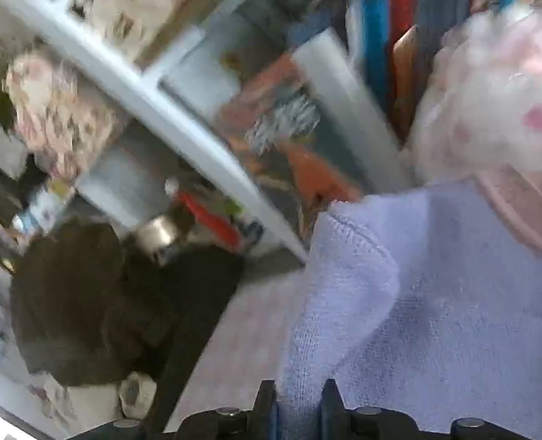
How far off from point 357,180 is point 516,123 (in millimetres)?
156

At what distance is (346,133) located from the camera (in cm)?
36.7

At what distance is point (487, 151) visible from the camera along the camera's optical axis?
28.1 centimetres

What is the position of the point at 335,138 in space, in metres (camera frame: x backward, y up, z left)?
(-0.374, 0.067, -0.051)

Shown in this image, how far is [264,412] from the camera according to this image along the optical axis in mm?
100

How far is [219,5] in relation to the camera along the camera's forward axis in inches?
19.51

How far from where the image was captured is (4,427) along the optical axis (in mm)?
2189

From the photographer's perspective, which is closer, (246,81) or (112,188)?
(246,81)

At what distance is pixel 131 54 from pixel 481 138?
355mm

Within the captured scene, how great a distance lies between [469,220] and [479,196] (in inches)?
0.50

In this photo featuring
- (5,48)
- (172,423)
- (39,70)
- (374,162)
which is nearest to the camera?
(374,162)

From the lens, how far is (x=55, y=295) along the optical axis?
663 mm

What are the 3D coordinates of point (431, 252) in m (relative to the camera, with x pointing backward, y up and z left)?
(-0.172, -0.012, -0.062)

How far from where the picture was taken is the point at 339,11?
1.342ft

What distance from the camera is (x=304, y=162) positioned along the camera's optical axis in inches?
16.63

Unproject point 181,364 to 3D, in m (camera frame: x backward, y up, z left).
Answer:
(-0.632, -0.203, 0.129)

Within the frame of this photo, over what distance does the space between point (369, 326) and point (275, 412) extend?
0.169 feet

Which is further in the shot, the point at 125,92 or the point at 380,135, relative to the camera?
the point at 125,92

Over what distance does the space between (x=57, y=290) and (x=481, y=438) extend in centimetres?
70.4

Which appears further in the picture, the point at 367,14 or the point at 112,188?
the point at 112,188

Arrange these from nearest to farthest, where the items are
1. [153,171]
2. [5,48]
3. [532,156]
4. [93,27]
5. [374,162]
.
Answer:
[532,156], [374,162], [93,27], [5,48], [153,171]

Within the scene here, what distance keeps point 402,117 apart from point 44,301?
0.569m

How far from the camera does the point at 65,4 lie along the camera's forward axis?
435mm
